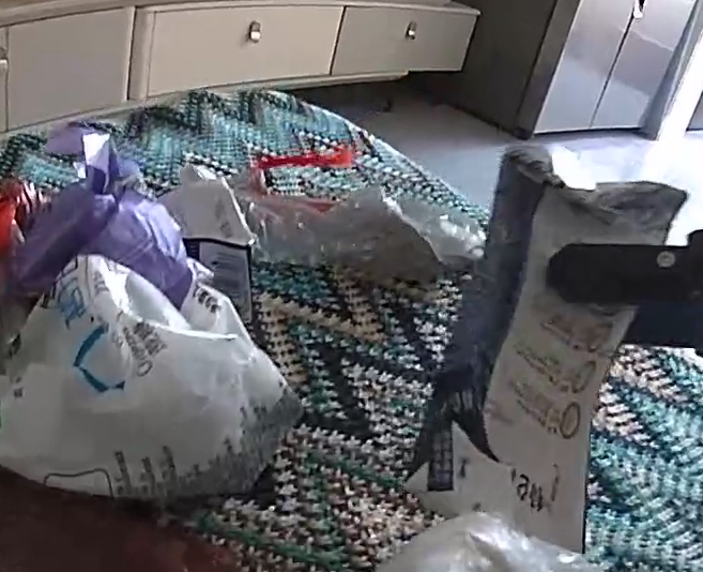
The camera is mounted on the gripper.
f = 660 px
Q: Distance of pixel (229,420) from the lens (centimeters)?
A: Pixel (229,420) sits about 17.5 centimeters away.
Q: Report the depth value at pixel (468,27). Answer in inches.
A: Roughly 82.1 inches from the viewpoint.
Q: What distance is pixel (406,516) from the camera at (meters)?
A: The depth is 0.193 meters.
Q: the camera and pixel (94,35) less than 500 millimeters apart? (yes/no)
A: No
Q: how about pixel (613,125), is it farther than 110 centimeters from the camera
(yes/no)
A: Yes
